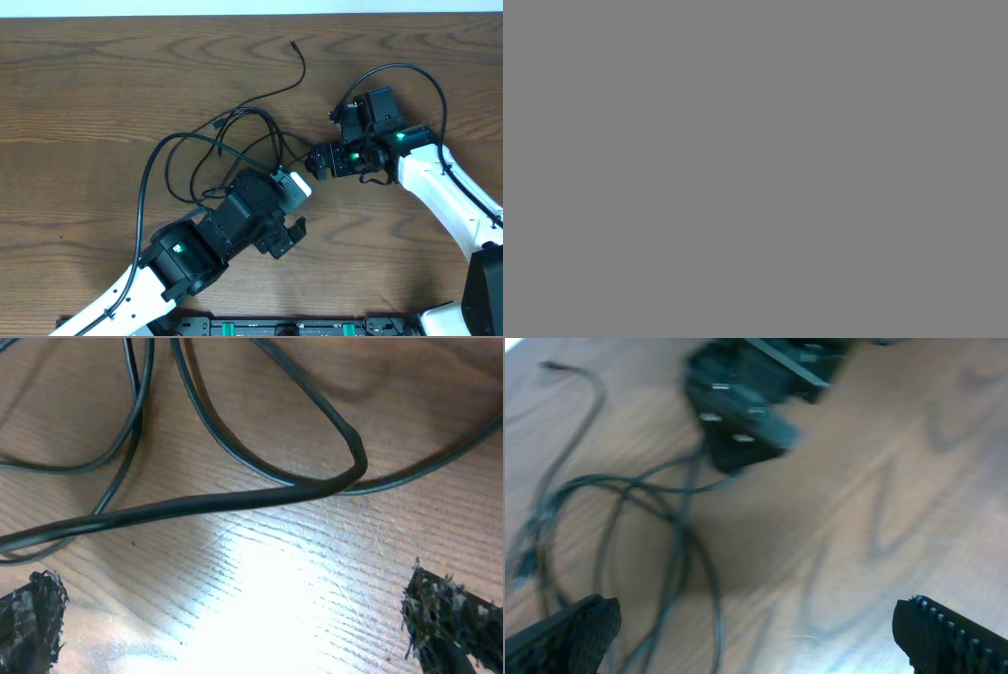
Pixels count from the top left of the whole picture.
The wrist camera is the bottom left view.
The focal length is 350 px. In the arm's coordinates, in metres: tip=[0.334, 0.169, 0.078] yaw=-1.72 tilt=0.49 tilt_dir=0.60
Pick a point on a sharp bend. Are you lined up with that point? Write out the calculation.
Sharp bend: at (357, 461)
Going straight down, the gripper lands at: (284, 537)
Offset right in the picture ≈ 0.034 m
Offset up in the picture ≈ 0.039 m
Picture right, in the arm's axes = (cos(yaw), sin(yaw)) = (cos(-1.72), sin(-1.72)) = (-0.149, -0.989)
Picture up, in the arm's axes = (-sin(yaw), cos(yaw)) = (0.989, -0.149)
Move = offset right × picture right + offset up × picture up = 0.034 × (-0.149, -0.989) + 0.039 × (0.989, -0.149) = (0.034, -0.039) m
New position = tip + move = (0.334, 0.169) + (0.034, -0.039) = (0.368, 0.130) m
Distance to move = √(0.034² + (-0.039)²) = 0.052 m
Lined up (within 0.02 m)? 0.052 ≥ 0.02, so no
